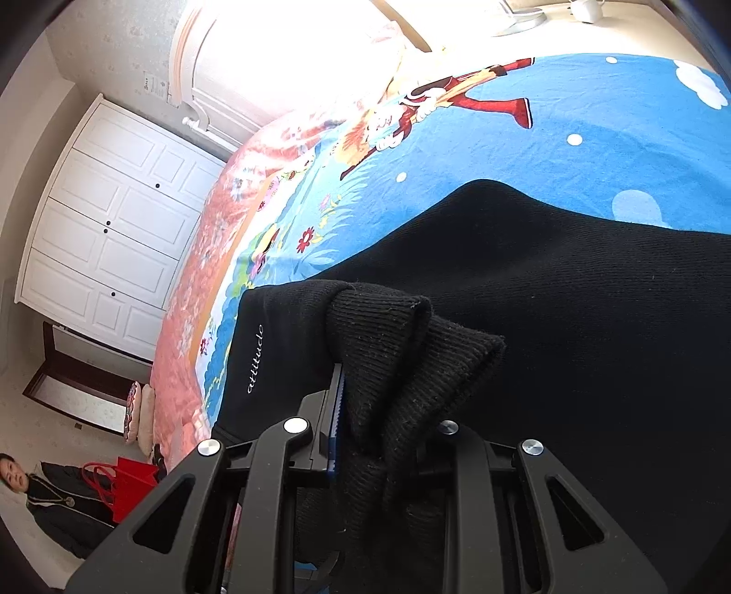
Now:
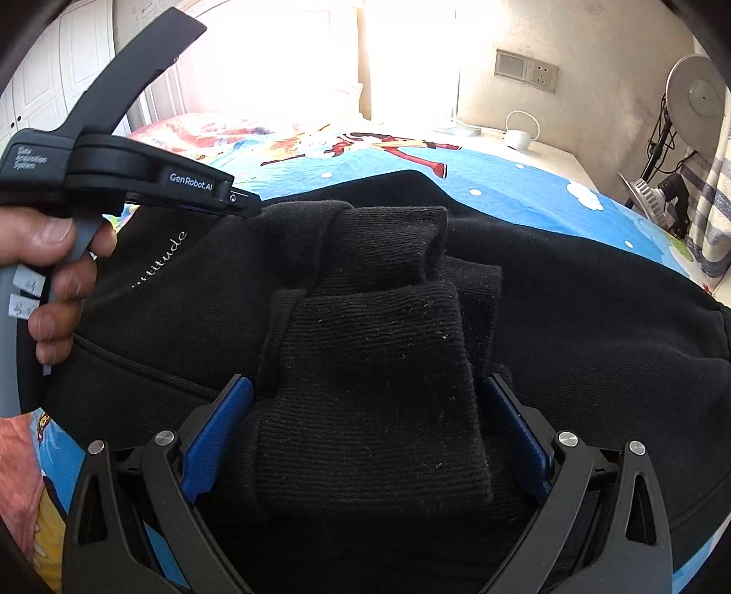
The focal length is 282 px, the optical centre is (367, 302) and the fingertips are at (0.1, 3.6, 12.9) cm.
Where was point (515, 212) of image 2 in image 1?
[633, 162]
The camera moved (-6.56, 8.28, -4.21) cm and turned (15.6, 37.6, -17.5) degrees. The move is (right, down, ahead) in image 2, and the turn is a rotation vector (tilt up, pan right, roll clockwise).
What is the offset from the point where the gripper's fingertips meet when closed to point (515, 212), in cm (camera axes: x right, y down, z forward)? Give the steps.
In image 1: (633, 162)
Lens distortion: too large to triangulate
Depth ≈ 23.8 cm
Right of the camera ≈ 14.5 cm
Down from the camera ≈ -8.9 cm
From the fingertips = (right, down, depth) - fingertips = (14.5, -8.9, 23.8) - (0.1, 3.6, 12.9) = (14.4, -12.5, 10.9) cm
Between the fingers? no
